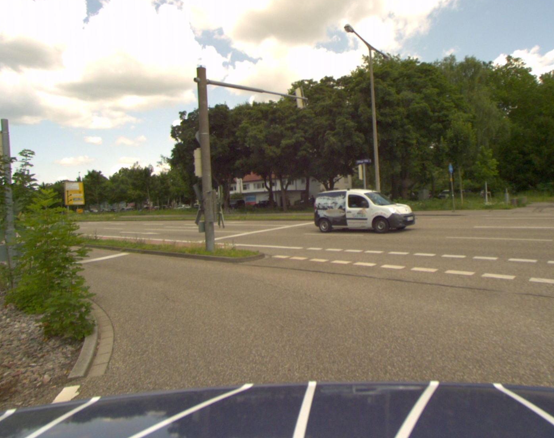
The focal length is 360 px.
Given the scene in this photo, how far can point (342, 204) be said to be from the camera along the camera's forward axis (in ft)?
47.8

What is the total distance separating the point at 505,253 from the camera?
833cm

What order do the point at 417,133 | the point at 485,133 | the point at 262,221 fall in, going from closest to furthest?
the point at 262,221 < the point at 417,133 < the point at 485,133

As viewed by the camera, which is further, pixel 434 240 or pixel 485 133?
pixel 485 133

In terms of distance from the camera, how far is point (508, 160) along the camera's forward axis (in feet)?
131

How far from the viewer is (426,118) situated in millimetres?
31473

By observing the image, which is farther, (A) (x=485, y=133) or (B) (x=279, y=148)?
(A) (x=485, y=133)

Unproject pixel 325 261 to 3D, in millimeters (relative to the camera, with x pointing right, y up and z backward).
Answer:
(1334, -1098, -9439)

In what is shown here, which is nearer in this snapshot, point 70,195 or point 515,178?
point 515,178

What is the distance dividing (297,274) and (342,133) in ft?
77.2

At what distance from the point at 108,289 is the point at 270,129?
30.4 meters

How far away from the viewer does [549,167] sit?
1450 inches

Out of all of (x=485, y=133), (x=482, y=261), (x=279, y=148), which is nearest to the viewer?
(x=482, y=261)

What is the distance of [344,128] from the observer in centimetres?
2907

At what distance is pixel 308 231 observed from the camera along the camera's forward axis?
55.9 feet

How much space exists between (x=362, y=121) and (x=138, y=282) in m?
25.2

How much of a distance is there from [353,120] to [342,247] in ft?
71.9

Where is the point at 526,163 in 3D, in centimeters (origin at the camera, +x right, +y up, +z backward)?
(2933, 648, -3906)

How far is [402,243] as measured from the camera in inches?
444

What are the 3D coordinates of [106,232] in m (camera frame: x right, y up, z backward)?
(-11.27, -0.82, -25.77)

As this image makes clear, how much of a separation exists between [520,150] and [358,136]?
24.3 metres

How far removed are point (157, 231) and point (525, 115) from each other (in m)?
52.0

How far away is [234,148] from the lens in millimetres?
44320
